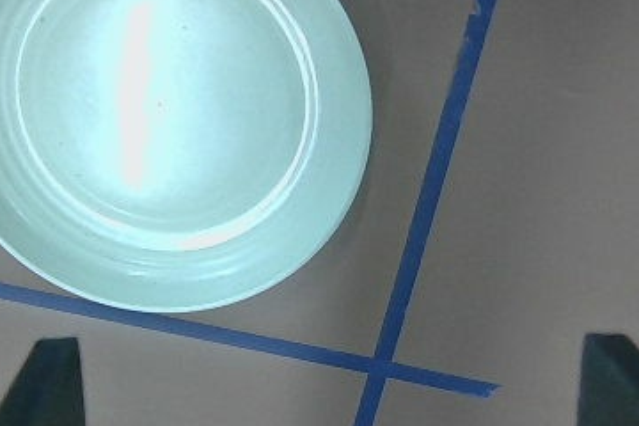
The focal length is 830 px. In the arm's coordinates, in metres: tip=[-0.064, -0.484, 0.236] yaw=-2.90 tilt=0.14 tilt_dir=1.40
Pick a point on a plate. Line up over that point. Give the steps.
Plate: at (151, 86)
Going straight down, the gripper lands at: (333, 77)
Gap right in the picture ~ -0.085 m
Gap up in the picture ~ -0.007 m
Picture right, in the arm's axes = (cos(yaw), sin(yaw)) = (cos(-2.90), sin(-2.90)) = (-0.971, -0.239)
Picture up, in the arm's axes = (-sin(yaw), cos(yaw)) = (0.239, -0.971)
Move = gap right * picture right + gap up * picture up = -0.085 * (-0.971, -0.239) + (-0.007) * (0.239, -0.971) = (0.081, 0.027) m
Target = tip + move = (-0.064, -0.484) + (0.081, 0.027) = (0.017, -0.457) m
Length of the move = sqrt(0.081**2 + 0.027**2) = 0.085 m
Lined up already (within 0.02 m)? 0.085 >= 0.02, so no
